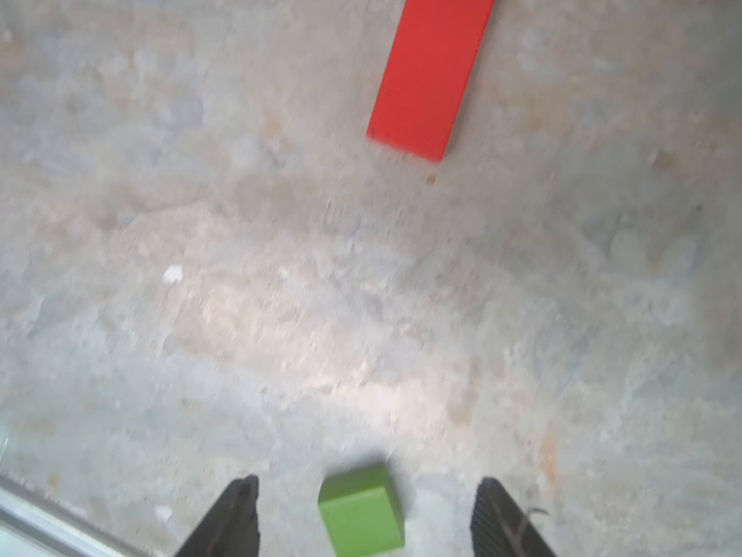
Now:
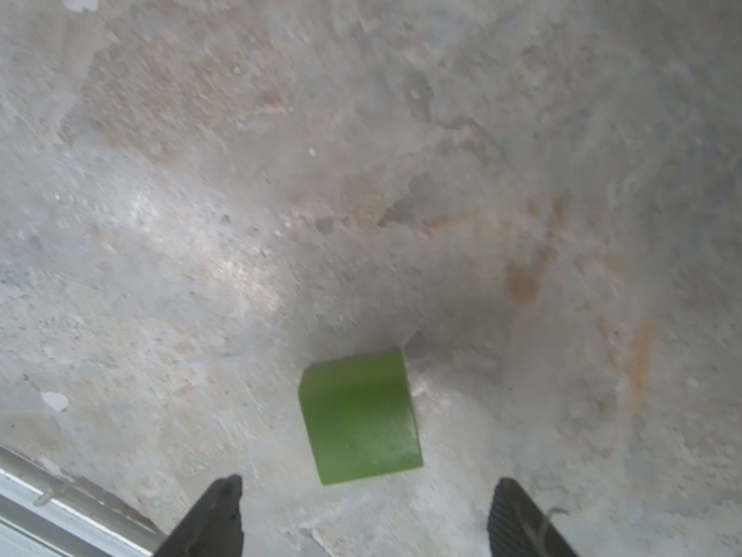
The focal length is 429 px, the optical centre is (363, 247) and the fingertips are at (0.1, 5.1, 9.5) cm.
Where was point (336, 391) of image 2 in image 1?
[344, 493]
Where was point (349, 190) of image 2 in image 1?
[339, 367]
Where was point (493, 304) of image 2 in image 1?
[442, 430]
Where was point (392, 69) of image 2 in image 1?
[357, 295]
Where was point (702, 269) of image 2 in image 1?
[580, 397]
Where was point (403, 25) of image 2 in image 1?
[360, 270]
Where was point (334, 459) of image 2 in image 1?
[346, 541]
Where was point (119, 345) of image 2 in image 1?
[203, 474]
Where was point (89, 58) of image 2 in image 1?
[178, 306]
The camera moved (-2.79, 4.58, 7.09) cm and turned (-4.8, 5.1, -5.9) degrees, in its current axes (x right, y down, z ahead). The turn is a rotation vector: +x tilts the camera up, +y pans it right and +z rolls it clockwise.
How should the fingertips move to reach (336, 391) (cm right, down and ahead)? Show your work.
Match in image 1: (344, 493)
Lens distortion: small, but non-square pixels can throw off triangulation
Estimated depth ~ 11.6 cm
Right of the camera ~ -0.7 cm
Down from the camera ~ 3.6 cm
From the fingertips = (right, down, depth) - fingertips = (-0.7, 3.6, 11.6) - (0.1, 5.1, 9.5) = (-0.8, -1.5, 2.1) cm
Between the fingers? no
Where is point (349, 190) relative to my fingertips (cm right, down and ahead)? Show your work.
Match in image 1: (339, 367)
Lens distortion: small, but non-square pixels can throw off triangulation
Estimated depth ~ 11.9 cm
Right of the camera = (x - centre x) * depth / focal length = (349 - 363) * 11.9 / 429 = -0.4 cm
Down from the camera = (y - centre y) * depth / focal length = (190 - 247) * 11.9 / 429 = -1.6 cm
From the fingertips = (right, down, depth) - fingertips = (-0.4, -1.6, 11.9) - (0.1, 5.1, 9.5) = (-0.5, -6.7, 2.4) cm
Between the fingers? no
